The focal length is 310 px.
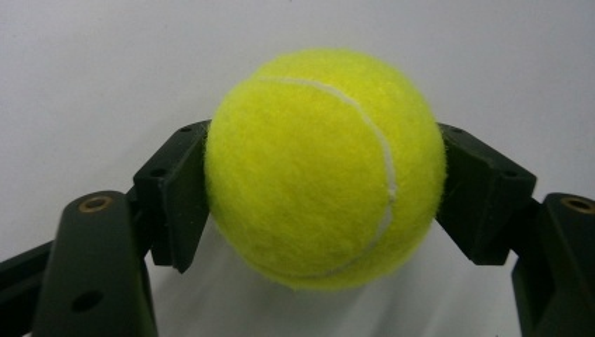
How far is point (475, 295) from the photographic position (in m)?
0.12

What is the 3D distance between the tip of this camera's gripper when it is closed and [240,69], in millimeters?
54

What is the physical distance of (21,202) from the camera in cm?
10.4

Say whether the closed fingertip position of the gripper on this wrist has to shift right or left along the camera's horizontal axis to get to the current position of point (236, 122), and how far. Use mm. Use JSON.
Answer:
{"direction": "left", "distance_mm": 17}

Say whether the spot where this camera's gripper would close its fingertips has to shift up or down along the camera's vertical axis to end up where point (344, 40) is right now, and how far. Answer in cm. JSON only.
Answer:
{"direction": "up", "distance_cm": 5.7}

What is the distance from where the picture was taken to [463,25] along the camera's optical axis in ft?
0.53

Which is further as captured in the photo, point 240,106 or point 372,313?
point 372,313

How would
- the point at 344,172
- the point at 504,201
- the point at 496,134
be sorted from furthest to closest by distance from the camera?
1. the point at 496,134
2. the point at 504,201
3. the point at 344,172

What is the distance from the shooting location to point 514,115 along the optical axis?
15.1cm

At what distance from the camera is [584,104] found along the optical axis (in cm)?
16.1

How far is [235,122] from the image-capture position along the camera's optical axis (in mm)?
62

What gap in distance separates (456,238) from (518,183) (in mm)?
25

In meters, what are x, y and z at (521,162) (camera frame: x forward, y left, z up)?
(0.144, -0.107, 0.003)

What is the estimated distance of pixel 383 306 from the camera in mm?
114

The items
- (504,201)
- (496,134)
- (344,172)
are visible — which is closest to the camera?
(344,172)

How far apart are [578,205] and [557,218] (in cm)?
1.1

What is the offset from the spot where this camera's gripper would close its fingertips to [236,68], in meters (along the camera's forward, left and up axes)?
(0.024, 0.031, 0.039)

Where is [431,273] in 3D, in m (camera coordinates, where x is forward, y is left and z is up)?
(0.121, -0.054, -0.042)

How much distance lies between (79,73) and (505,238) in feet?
0.52

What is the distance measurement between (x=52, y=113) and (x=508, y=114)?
0.20m

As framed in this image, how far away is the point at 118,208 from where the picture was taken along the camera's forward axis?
70 mm

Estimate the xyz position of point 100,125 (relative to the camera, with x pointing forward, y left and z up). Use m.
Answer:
(0.115, 0.075, 0.016)

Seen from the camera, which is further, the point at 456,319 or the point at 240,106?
the point at 456,319

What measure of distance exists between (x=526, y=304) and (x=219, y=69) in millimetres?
128

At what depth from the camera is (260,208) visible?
0.06 m

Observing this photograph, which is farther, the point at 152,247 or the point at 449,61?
the point at 449,61

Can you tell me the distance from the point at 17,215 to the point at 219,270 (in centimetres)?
7.0
